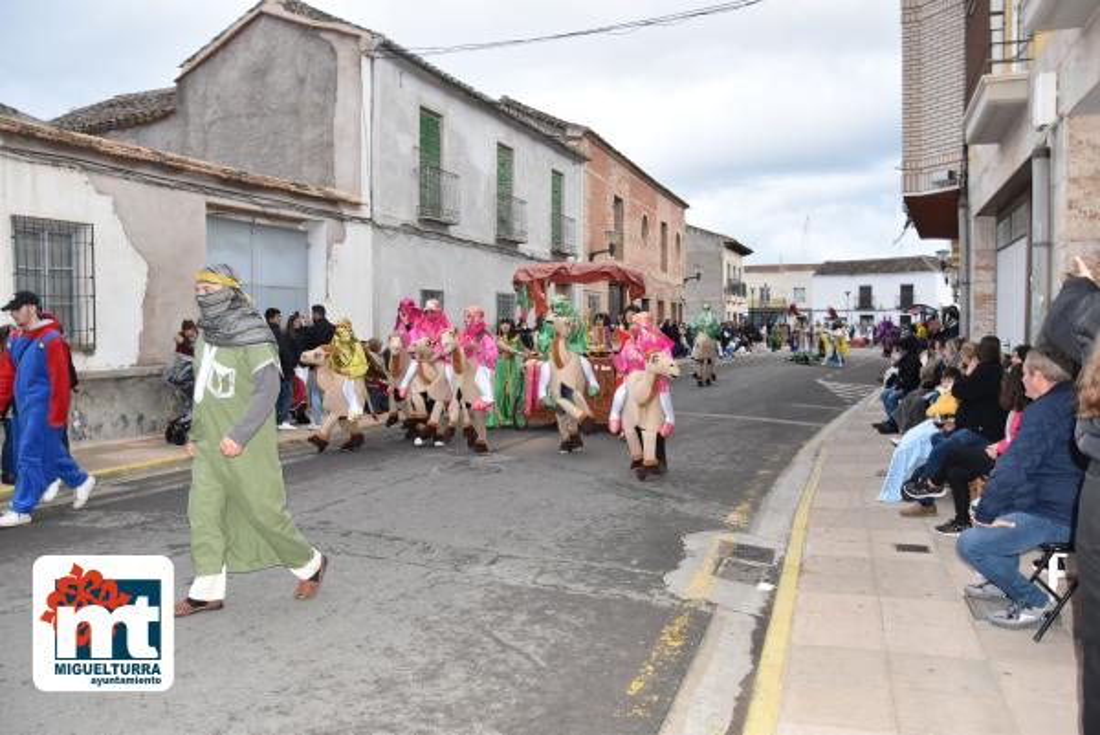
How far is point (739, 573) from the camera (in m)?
6.125
